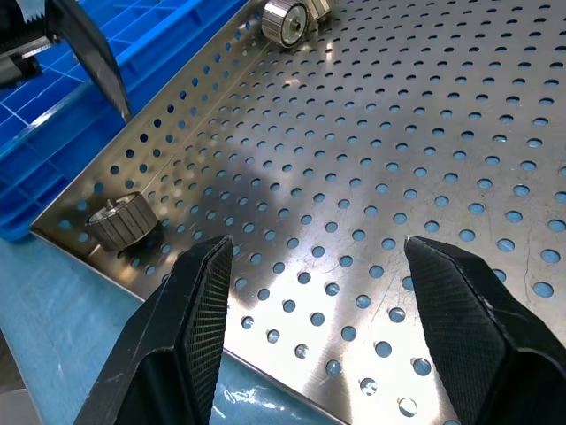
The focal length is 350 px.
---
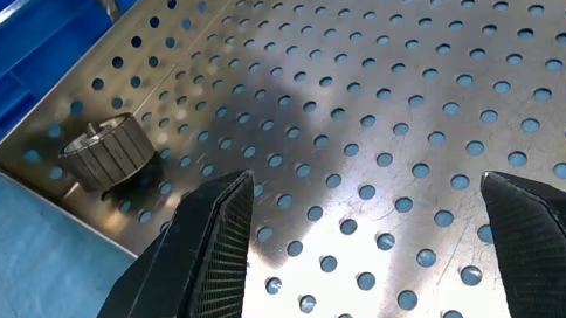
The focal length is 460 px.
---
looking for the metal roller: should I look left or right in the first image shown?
left

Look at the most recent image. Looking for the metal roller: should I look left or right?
left

